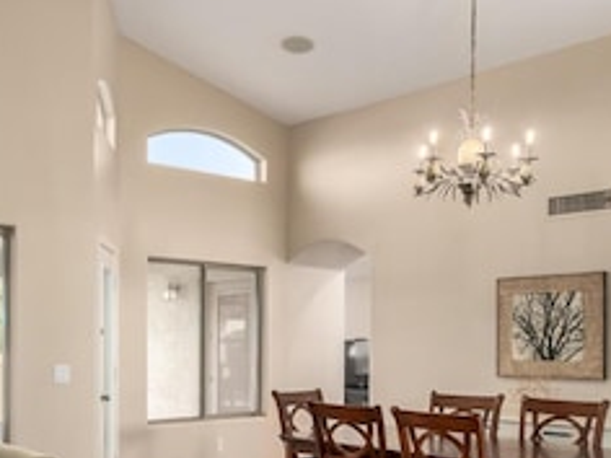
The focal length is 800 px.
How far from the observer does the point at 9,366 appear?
4752 mm

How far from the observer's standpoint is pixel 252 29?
654 cm

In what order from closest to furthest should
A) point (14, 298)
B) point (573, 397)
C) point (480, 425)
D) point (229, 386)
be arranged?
1. point (480, 425)
2. point (14, 298)
3. point (573, 397)
4. point (229, 386)

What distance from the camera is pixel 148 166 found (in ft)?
22.8

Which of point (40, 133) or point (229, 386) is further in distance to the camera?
point (229, 386)

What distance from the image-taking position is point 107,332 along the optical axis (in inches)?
240

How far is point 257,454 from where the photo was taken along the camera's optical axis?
770 cm

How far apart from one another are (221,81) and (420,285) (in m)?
2.53

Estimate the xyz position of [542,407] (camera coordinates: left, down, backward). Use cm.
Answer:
(-135, 108, -511)

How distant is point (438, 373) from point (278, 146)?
2767 millimetres

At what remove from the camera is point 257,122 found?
807 centimetres

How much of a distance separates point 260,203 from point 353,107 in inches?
47.1

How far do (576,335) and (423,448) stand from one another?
2423 millimetres

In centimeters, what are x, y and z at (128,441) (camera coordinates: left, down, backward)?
(150, 181, -657)

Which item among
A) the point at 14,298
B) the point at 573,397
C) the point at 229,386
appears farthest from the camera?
the point at 229,386

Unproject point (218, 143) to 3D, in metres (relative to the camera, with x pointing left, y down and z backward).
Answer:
(0.85, -0.80, -7.79)

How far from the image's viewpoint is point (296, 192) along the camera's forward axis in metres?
8.20

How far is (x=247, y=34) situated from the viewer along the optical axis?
6619mm

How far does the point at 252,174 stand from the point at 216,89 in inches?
35.7

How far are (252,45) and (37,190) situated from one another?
247cm

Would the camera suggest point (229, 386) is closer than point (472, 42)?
No

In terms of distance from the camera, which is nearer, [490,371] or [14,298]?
[14,298]

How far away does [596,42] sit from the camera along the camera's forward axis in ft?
21.5
